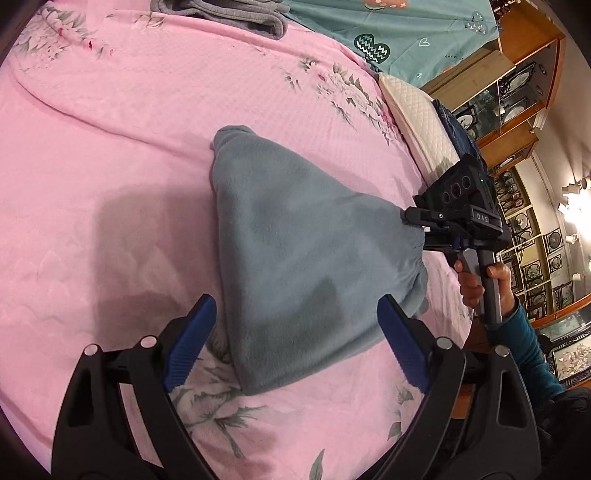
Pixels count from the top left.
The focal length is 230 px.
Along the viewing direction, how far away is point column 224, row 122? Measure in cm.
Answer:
18.7 cm
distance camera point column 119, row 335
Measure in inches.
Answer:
3.4 in
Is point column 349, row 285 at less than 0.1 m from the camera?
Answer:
No
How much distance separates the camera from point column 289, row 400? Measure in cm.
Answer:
11.9 cm
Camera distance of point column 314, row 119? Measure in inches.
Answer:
11.0 in
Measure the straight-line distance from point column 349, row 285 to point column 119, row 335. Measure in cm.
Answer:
15.9 cm
